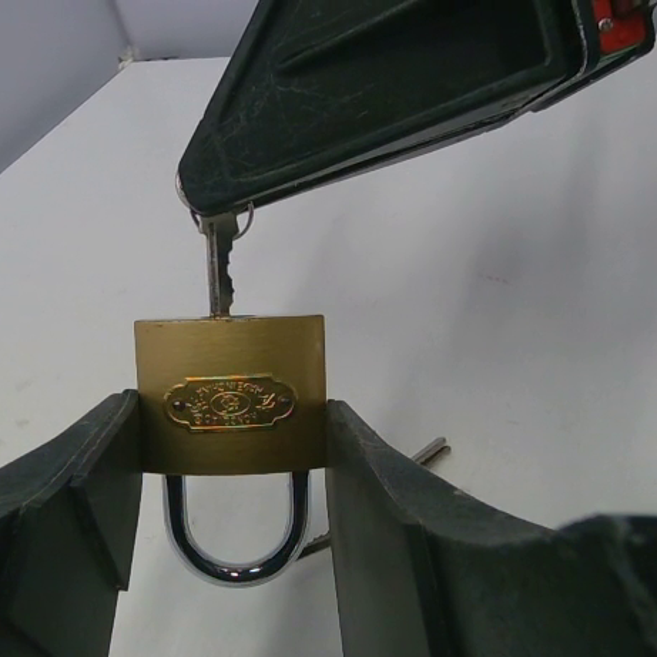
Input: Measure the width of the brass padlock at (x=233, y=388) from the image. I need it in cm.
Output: Somewhere near 4.6 cm.
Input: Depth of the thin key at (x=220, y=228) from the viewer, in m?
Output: Roughly 0.135 m from the viewpoint.
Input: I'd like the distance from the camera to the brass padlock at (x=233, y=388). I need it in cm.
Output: It's about 13.6 cm away.
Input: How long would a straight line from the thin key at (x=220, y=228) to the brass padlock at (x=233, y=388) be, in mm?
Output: My estimate is 39 mm.
